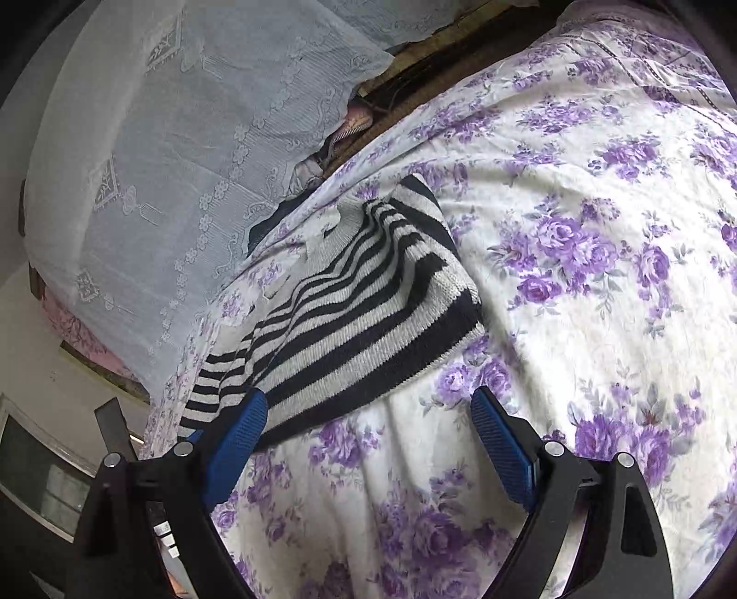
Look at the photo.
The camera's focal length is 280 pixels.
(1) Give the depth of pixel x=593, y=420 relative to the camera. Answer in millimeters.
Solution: 73 mm.
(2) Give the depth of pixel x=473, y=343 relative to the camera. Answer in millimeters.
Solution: 133 mm.
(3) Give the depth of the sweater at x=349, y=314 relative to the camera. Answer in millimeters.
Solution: 197 mm.
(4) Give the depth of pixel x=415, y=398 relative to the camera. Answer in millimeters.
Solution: 142 mm.
